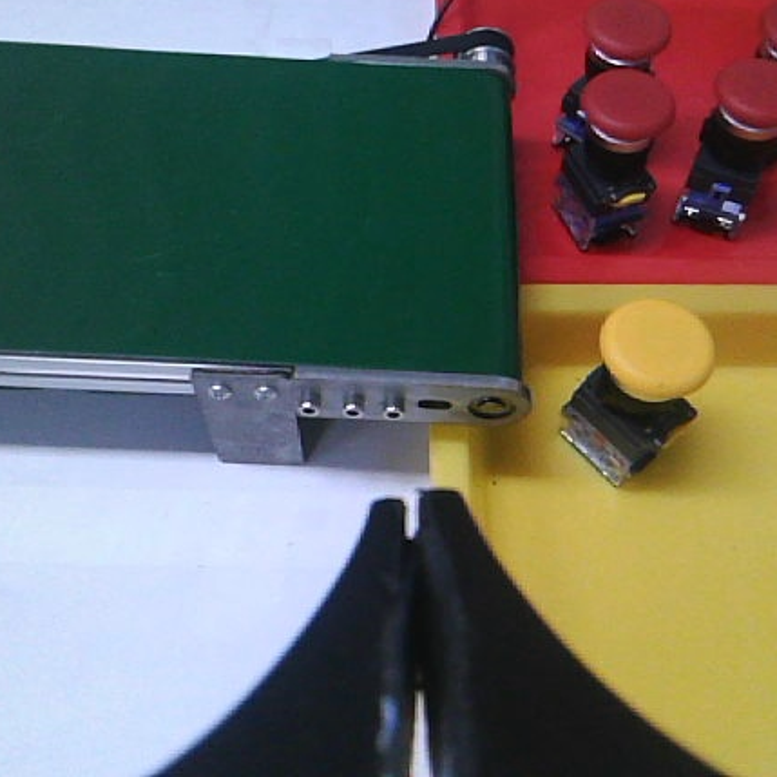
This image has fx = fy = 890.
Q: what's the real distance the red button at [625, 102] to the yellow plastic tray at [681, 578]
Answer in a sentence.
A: The straight-line distance between the red button at [625, 102] and the yellow plastic tray at [681, 578] is 18.5 centimeters.
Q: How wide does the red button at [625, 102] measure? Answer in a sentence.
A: For the red button at [625, 102], the width is 3.6 centimeters.
